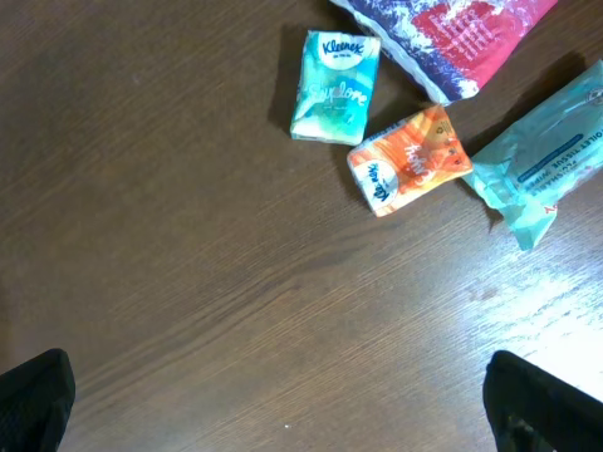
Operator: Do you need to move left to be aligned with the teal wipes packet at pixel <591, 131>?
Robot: no
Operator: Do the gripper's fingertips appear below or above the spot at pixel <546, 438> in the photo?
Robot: The gripper's fingertips appear above the spot at pixel <546, 438> in the photo.
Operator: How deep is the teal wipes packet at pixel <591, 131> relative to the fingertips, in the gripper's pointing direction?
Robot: Estimated 0.202 m.
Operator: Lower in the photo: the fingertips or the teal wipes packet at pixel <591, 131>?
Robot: The fingertips are lower in the photo.
